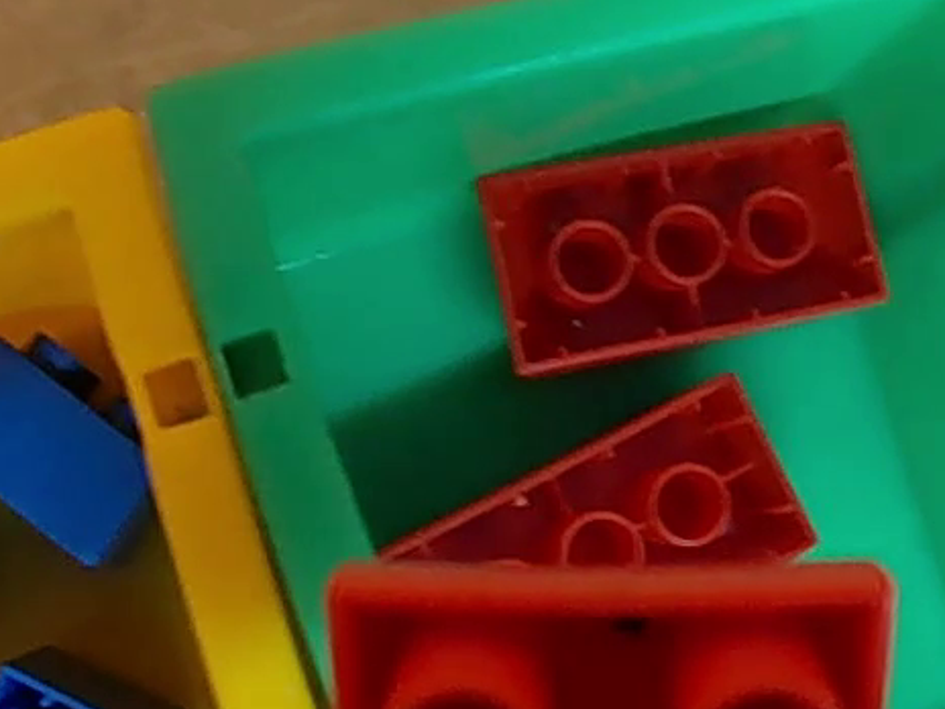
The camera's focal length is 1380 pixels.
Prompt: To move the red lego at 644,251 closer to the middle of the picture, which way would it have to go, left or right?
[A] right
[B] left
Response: [B] left

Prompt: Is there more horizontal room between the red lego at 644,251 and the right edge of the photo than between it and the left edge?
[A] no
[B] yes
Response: [A] no

